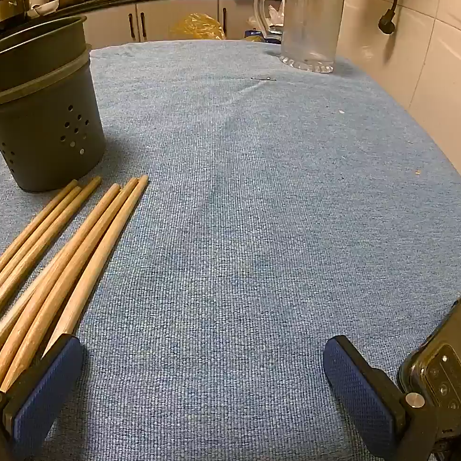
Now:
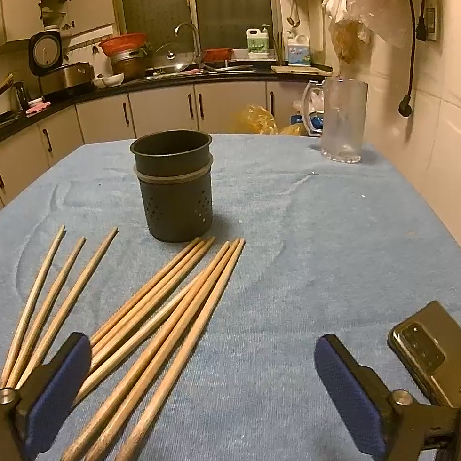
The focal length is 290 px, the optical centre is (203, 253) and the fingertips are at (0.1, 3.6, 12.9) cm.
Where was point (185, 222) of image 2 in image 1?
[53, 159]
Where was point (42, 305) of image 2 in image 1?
out of view
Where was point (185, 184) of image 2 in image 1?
[33, 98]
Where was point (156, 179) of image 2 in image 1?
out of view
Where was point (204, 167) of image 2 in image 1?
[64, 67]
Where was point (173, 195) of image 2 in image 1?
[26, 121]
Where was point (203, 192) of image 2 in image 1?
[72, 107]
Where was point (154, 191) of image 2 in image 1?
out of view
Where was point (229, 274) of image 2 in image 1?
[115, 238]
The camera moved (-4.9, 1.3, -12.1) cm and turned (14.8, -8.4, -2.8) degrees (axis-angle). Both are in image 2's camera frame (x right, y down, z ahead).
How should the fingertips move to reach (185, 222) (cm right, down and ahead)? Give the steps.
Match in image 1: (53, 159)
Lens distortion: too large to triangulate
Depth by eye ≈ 29.3 cm
Right of the camera = (x − centre x) × depth ÷ focal length = (185 − 203) × 29.3 ÷ 290 = -1.8 cm
Down from the camera = (y − centre y) × depth ÷ focal length = (222 − 253) × 29.3 ÷ 290 = -3.1 cm
Offset = (right, down, depth) − fingertips = (-1.8, -3.1, 29.3) − (0.1, 3.6, 12.9) = (-1.9, -6.7, 16.4) cm
Between the fingers? no
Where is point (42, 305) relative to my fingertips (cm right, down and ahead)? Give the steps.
Match in image 1: out of view, so can't triangulate
Depth by eye ≈ 24.8 cm
Right of the camera ≈ -15.6 cm
Down from the camera ≈ 5.0 cm
Offset = (right, down, depth) − fingertips = (-15.6, 5.0, 24.8) − (0.1, 3.6, 12.9) = (-15.7, 1.4, 11.9) cm
Between the fingers? no
